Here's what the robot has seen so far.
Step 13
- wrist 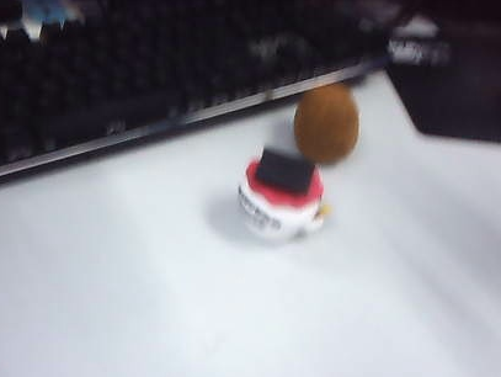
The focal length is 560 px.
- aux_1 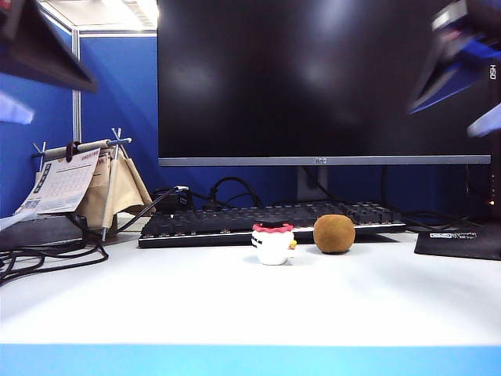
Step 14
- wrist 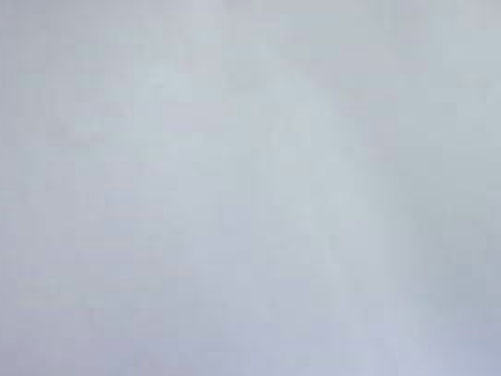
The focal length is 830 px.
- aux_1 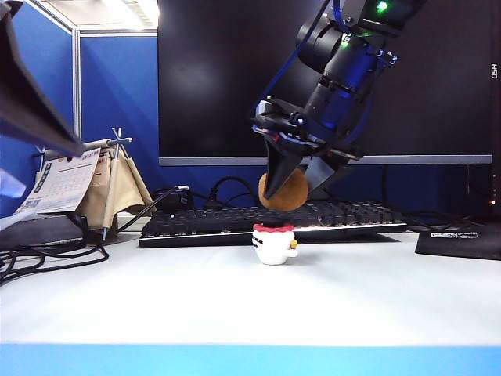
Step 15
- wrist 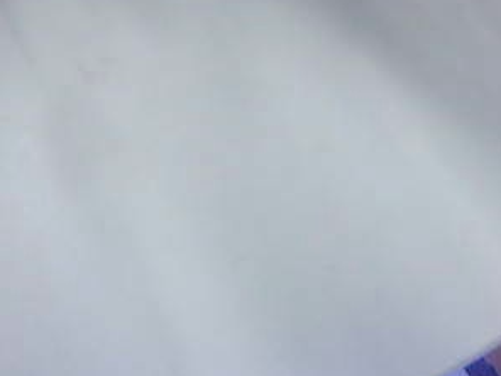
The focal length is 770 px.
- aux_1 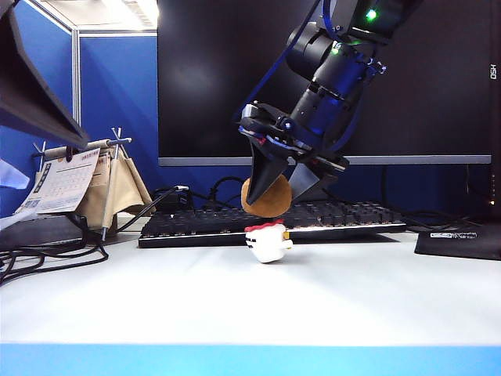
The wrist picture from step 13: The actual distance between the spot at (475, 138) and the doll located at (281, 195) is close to 27.0 cm.
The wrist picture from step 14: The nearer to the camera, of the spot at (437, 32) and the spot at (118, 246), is the spot at (118, 246).
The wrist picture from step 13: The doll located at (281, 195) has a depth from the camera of 34.4 cm.
